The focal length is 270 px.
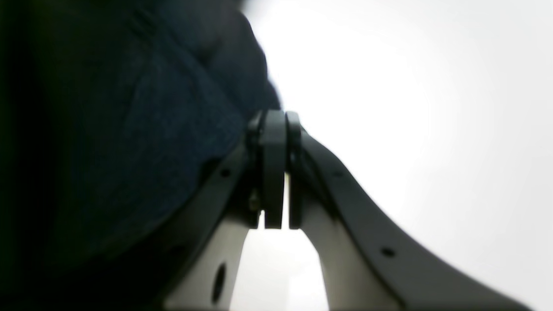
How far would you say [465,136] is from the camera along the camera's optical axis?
0.679 feet

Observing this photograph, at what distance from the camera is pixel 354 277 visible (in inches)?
2.38

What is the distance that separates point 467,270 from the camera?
22.7 centimetres

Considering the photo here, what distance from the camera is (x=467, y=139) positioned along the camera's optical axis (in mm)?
208

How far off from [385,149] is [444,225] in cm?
8.5

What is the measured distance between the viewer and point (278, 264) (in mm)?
203

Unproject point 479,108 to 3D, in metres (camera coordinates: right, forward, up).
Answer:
(0.157, 0.205, 0.036)

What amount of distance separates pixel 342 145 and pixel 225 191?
13.6cm

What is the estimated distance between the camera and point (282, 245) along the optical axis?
0.20 meters

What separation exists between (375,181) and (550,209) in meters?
0.17

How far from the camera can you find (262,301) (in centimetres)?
20.6

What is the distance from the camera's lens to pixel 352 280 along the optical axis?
0.204 feet

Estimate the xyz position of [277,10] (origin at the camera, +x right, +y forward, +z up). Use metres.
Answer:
(0.001, 0.177, 0.095)

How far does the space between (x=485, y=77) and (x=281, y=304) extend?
0.767 feet

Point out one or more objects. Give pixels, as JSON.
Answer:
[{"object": "fabric", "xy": [112, 150]}]
